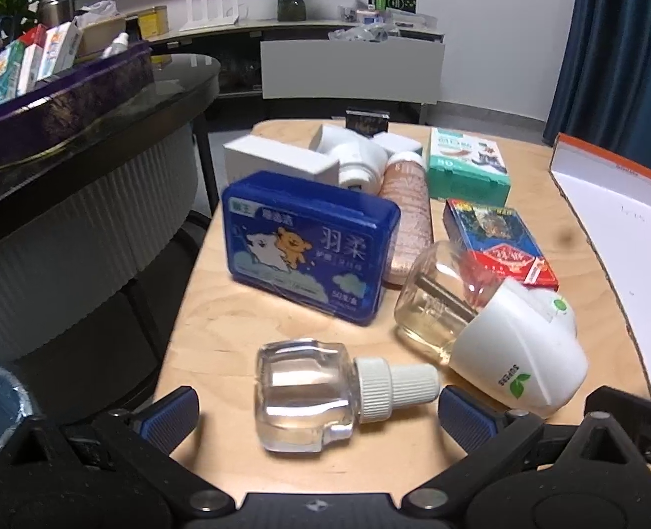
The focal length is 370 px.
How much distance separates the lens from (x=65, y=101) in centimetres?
24.2

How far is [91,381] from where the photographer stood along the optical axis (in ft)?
1.742

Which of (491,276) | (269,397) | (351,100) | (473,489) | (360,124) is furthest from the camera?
(351,100)

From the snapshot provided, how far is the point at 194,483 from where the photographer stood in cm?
6.2

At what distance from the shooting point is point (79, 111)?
0.862 feet

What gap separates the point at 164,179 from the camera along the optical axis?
0.454 metres

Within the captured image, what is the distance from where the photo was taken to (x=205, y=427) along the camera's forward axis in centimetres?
14.8

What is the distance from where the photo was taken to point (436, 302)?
0.169 metres

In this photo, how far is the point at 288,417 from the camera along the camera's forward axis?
0.416 feet

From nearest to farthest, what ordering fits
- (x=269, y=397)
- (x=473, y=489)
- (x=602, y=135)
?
(x=473, y=489), (x=269, y=397), (x=602, y=135)

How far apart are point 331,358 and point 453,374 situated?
73 mm

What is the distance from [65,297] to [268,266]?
30.3cm

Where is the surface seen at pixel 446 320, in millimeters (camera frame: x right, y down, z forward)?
(57, 25, 166)

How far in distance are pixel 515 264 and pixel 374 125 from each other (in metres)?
0.226

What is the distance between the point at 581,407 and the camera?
0.156 m

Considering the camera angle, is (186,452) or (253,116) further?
(253,116)

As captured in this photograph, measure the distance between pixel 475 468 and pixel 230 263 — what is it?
0.175 m

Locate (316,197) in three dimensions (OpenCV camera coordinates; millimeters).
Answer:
(-4, -33, 179)

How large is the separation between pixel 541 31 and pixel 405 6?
0.706 metres

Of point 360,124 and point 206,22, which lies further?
point 206,22

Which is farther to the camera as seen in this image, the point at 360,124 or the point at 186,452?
the point at 360,124

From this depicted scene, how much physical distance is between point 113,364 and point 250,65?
3.747ft

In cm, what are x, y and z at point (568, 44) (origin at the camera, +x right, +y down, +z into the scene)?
(112.3, -107.1, 123.4)
